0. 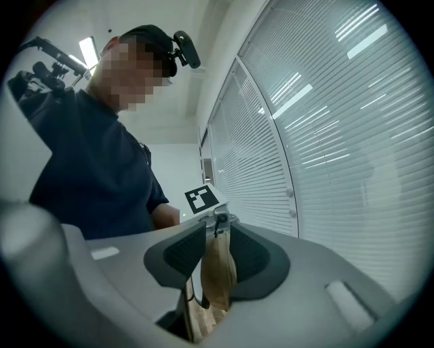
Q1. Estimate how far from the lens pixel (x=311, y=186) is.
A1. I'd say 315 mm.

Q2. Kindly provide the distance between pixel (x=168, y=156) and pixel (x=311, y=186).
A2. They're about 2351 mm apart.

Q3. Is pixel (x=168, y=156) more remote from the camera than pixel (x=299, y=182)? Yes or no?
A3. Yes.

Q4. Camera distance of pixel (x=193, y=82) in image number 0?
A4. Estimated at 1661 mm.

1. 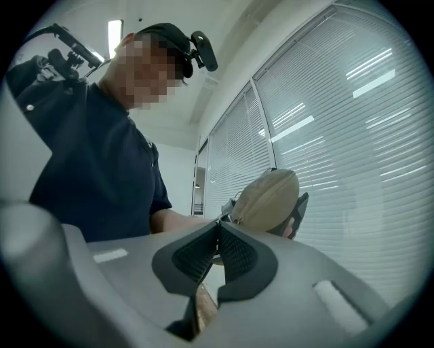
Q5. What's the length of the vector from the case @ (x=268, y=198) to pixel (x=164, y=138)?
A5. Roughly 2584 mm.

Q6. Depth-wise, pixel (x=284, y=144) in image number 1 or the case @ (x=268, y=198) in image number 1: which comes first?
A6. The case @ (x=268, y=198) in image number 1, I think.

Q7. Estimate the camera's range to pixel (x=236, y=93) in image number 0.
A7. I'd estimate 776 mm.

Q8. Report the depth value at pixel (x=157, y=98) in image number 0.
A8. 1789 mm from the camera.

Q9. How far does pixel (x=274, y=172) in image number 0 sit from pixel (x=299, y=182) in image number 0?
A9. They're about 152 mm apart.

